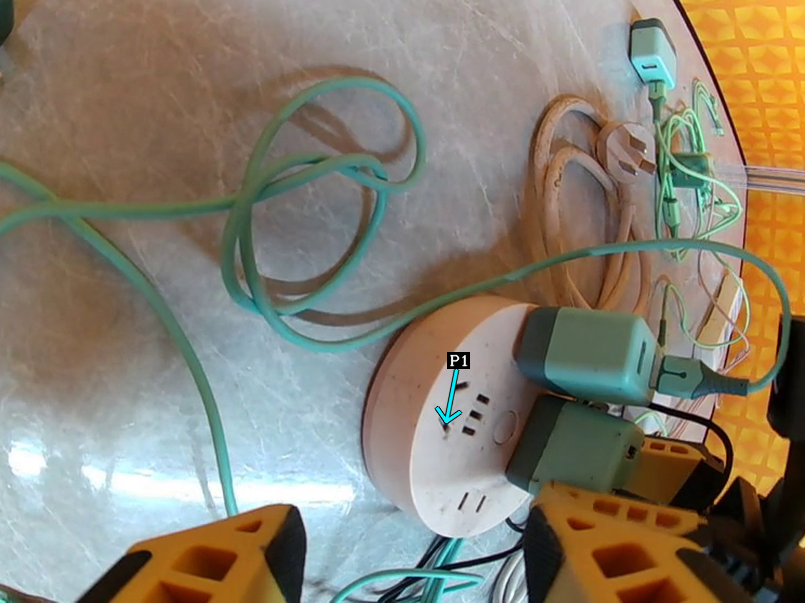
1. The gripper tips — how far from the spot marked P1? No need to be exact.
0.06 m.
